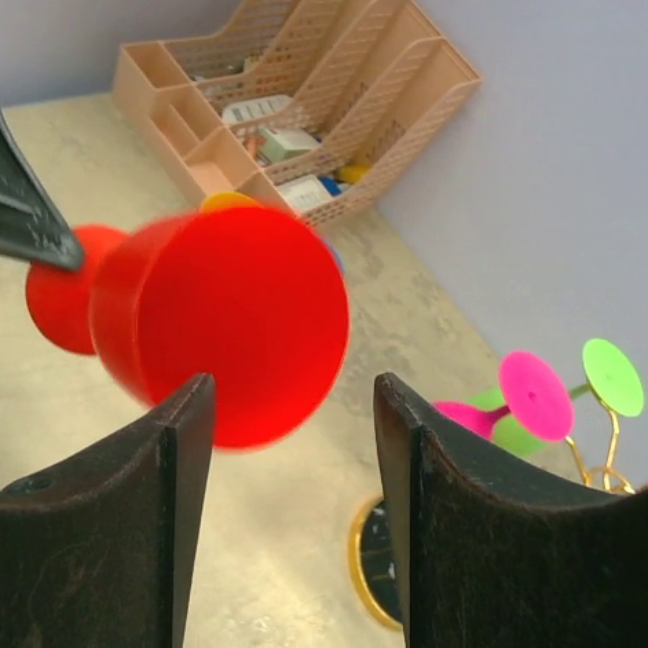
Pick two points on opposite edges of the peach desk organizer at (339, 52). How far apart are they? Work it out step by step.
Real size ≈ 42.4 cm
Opposite edges: (163, 163), (445, 37)
Size in pixels = √((445 − 163)² + (163 − 37)²) = 309 px
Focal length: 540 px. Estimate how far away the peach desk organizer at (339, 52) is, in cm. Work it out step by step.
Distance = focal length × real size ÷ size in pixels = 540 × 42.4 ÷ 309 = 74.1 cm
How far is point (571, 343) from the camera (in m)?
0.82
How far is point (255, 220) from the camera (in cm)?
18.0
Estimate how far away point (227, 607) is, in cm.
53.6
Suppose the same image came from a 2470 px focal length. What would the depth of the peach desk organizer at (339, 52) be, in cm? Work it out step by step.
Distance = focal length × real size ÷ size in pixels = 2470 × 42.4 ÷ 309 = 338.9 cm
